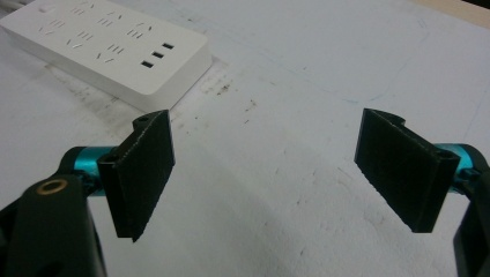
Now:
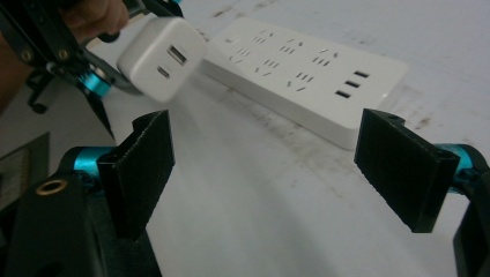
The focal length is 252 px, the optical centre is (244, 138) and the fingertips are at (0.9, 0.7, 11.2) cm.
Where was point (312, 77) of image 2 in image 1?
[123, 49]
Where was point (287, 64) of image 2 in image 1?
[101, 36]
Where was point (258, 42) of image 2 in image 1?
[76, 13]
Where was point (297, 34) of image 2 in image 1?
[119, 7]
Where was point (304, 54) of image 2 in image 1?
[121, 27]
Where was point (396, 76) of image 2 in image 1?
[197, 47]
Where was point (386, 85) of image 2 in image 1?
[186, 56]
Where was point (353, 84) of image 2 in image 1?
[158, 55]
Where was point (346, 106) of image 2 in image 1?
[147, 75]
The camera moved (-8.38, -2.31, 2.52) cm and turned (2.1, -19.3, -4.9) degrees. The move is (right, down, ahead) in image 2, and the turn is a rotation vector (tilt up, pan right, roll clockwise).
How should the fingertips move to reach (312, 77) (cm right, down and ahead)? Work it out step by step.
In image 1: (123, 49)
Lens distortion: small
Corrected for the turn = (123, 49) rotated by (-2.1, 19.3, 4.9) degrees = (223, 61)
Shift in x = 223 - 312 = -89 px
Pixels from centre = 223 - 244 = -21 px
Depth = (focal length × move right - pixels from centre × move ahead) / shift = (252 × (-8.38) - (-21) × 2.52) / (-89) = (-2111.76 - (-52.92)) / (-89) = -2058.84 / (-89) = 23.1 cm
Right of the camera = (x - centre x) × depth / focal length = (312 - 244) × 23.1 / 252 = 6.2 cm
Down from the camera = (y - centre y) × depth / focal length = (77 - 138) × 23.1 / 252 = -5.6 cm
From the fingertips = (right, down, depth) - fingertips = (6.2, -5.6, 23.1) - (0.9, 0.7, 11.2) = (5.3, -6.3, 11.9) cm
Would closing now pinch that exact spot? no
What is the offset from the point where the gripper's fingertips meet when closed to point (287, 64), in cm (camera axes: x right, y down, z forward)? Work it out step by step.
In image 1: (101, 36)
Lens distortion: small
Corrected for the turn = (101, 36) rotated by (-2.1, 19.3, 4.9) degrees = (207, 50)
Shift in x = 207 - 287 = -80 px
Pixels from centre = 207 - 244 = -37 px
Depth = (focal length × move right - pixels from centre × move ahead) / shift = (252 × (-8.38) - (-37) × 2.52) / (-80) = (-2111.76 - (-93.24)) / (-80) = -2018.52 / (-80) = 25.2 cm
Right of the camera = (x - centre x) × depth / focal length = (287 - 244) × 25.2 / 252 = 4.3 cm
Down from the camera = (y - centre y) × depth / focal length = (64 - 138) × 25.2 / 252 = -7.4 cm
From the fingertips = (right, down, depth) - fingertips = (4.3, -7.4, 25.2) - (0.9, 0.7, 11.2) = (3.4, -8.1, 14.0) cm
Would closing now pinch that exact spot? no
